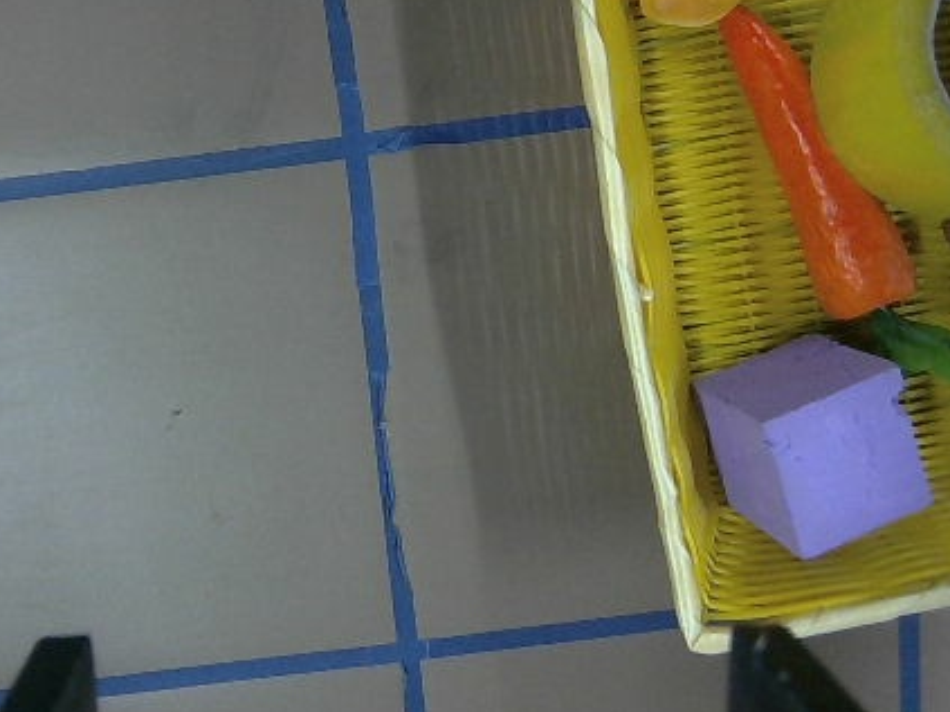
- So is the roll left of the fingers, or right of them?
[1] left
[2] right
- 2
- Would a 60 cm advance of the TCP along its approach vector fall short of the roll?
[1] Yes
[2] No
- 2
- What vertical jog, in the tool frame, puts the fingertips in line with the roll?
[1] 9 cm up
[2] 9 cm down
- 1
